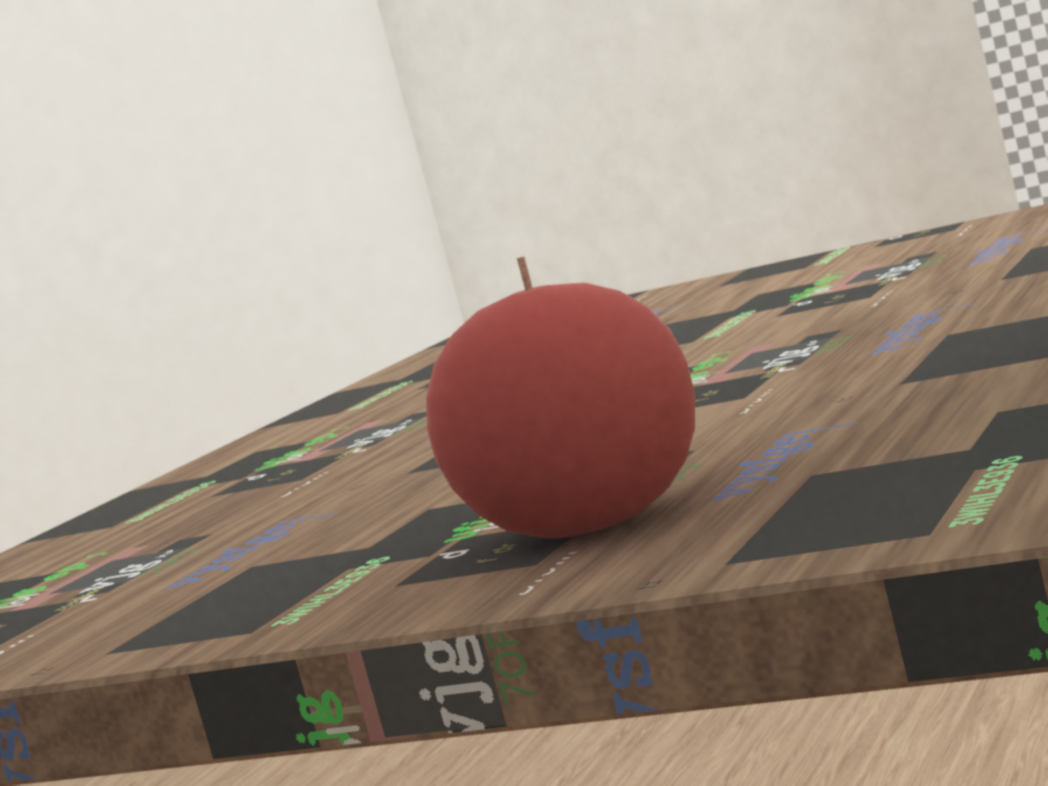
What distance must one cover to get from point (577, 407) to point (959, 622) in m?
0.134

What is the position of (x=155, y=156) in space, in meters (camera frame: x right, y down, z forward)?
(-0.749, -0.480, 3.899)

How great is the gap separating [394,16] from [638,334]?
396.3 centimetres

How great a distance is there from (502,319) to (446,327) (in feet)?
12.932

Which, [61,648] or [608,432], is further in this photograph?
[61,648]

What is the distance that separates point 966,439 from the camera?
1.862 ft

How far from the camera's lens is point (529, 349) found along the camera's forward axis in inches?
21.42

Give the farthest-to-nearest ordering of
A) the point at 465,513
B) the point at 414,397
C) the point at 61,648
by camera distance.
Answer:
the point at 414,397, the point at 465,513, the point at 61,648

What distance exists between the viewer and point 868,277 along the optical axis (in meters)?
0.995

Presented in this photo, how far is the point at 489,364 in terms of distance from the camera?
0.547 metres

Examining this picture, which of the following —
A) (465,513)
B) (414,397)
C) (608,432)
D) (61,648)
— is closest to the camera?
(608,432)

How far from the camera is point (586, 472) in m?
0.543

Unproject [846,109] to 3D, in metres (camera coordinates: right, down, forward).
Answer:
(0.631, -0.554, 3.754)

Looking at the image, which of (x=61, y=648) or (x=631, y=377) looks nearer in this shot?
(x=631, y=377)

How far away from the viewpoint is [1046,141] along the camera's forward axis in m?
3.290

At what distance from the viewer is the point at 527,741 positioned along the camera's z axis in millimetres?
2804

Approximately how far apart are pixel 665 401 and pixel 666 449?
0.047 ft

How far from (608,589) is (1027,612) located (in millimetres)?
113

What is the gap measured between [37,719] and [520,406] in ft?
0.571

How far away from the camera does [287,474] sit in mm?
852

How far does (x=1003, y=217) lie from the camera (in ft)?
3.611

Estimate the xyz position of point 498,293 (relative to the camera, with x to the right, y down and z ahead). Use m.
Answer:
(-0.060, -0.229, 4.445)

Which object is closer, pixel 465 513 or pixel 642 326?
pixel 642 326
